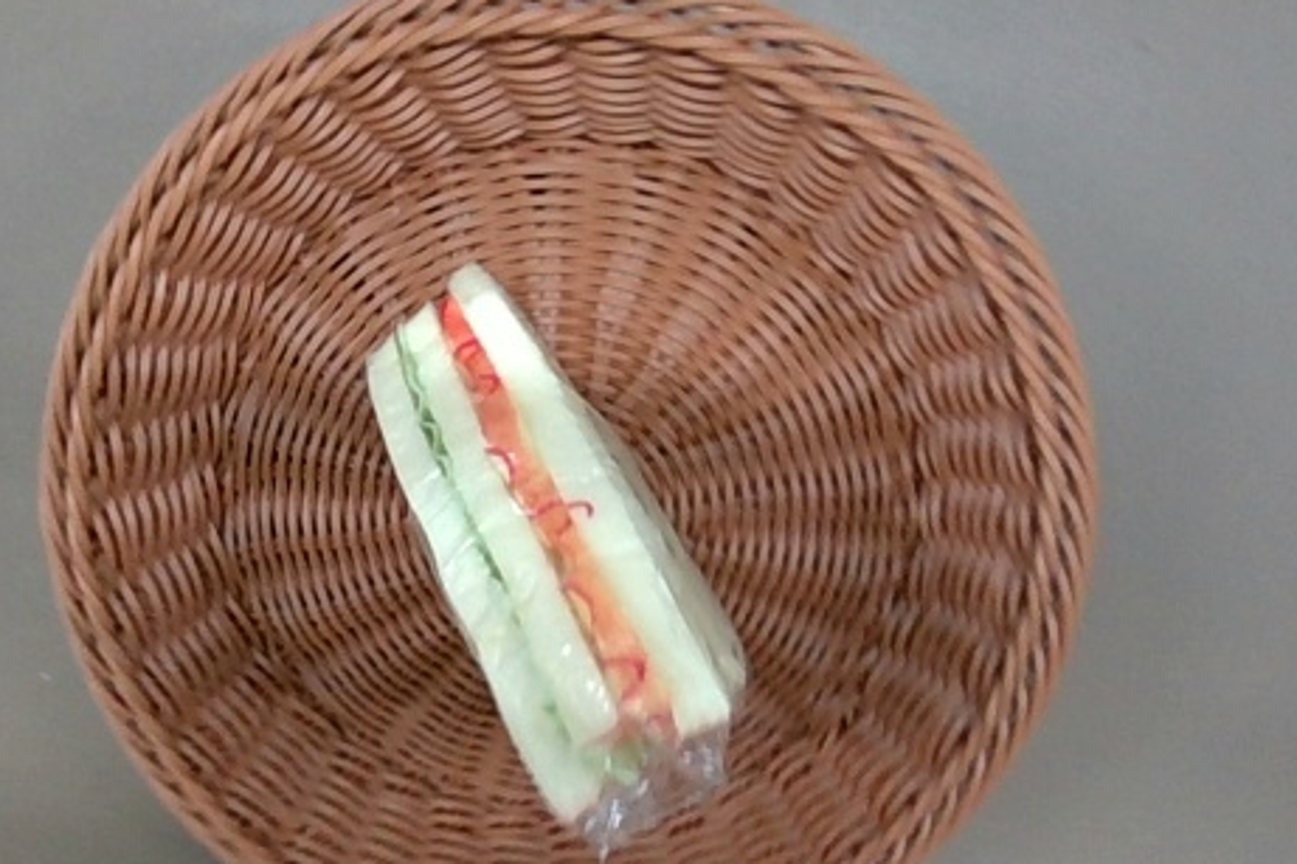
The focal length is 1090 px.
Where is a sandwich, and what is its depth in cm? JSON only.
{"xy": [552, 564], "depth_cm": 25.8}
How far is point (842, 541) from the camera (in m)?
0.343
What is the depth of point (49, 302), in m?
0.347
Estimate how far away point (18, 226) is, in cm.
34.1
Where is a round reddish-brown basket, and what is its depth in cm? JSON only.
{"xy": [218, 285], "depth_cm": 31.5}
